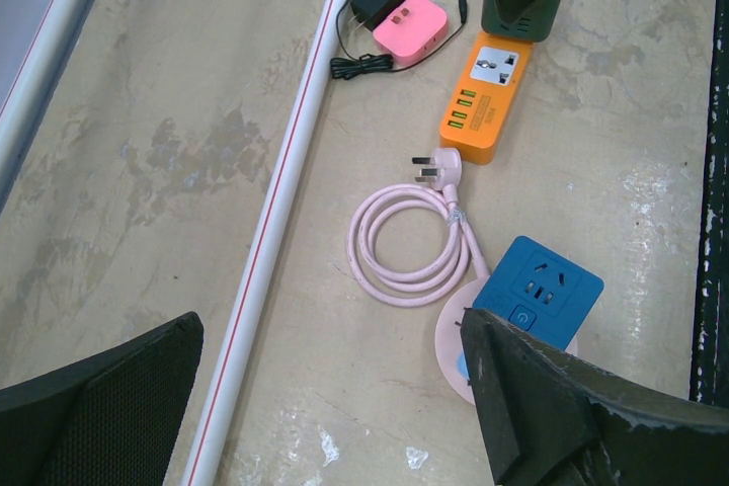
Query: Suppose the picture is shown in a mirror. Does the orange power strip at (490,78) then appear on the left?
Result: yes
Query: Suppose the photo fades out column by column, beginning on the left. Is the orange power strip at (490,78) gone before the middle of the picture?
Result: no
